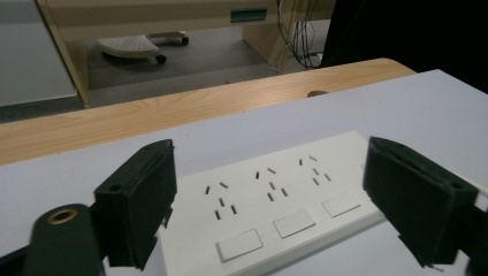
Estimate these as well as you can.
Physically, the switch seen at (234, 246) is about 2.8 cm in length.
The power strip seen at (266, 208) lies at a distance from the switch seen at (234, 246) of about 3.8 cm.
